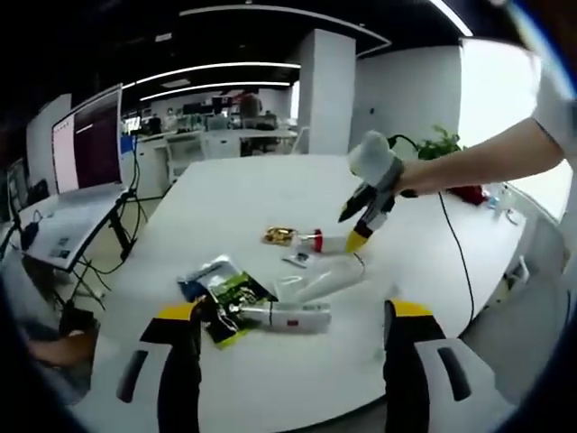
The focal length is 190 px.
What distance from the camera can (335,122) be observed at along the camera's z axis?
9.043 feet

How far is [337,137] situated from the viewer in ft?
9.53

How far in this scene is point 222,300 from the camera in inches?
10.37

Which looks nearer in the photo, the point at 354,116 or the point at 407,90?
the point at 407,90

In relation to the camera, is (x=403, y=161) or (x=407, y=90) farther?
(x=407, y=90)

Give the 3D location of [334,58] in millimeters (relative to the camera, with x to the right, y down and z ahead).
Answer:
(654, -2455, 2156)

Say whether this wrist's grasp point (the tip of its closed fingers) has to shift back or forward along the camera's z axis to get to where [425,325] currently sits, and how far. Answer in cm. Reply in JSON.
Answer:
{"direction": "back", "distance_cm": 5.5}

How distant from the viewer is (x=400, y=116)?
94.30 inches

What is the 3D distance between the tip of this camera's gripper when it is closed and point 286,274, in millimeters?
211

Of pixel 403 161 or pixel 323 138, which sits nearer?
pixel 403 161

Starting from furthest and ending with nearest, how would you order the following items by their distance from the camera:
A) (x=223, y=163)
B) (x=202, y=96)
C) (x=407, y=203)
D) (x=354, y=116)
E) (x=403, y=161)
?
(x=202, y=96) > (x=354, y=116) > (x=223, y=163) > (x=407, y=203) > (x=403, y=161)

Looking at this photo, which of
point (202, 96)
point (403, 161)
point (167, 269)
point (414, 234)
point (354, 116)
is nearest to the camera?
point (403, 161)

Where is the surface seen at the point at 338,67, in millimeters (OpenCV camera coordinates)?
(715, -2331, 2252)

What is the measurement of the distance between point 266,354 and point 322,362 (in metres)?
0.07

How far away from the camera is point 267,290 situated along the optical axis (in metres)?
0.29

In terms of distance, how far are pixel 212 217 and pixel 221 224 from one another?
0.151 feet

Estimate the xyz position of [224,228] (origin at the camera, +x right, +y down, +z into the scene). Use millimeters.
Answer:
(-164, 29, 443)

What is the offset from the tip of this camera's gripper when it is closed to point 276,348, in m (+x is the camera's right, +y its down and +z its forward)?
(-0.019, 0.122, 0.083)

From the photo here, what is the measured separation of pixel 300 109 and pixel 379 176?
10.301 feet

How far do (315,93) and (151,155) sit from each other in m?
2.45

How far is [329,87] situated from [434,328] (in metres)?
3.16

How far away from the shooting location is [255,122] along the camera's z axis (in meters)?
3.28

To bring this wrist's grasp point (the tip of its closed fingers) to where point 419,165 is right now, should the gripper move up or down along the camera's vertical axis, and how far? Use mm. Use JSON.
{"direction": "up", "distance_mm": 130}

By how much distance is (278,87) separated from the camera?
179.42 inches

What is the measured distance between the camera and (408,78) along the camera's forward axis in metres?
1.99

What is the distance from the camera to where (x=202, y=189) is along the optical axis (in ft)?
2.13

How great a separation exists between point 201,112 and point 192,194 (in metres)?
4.75
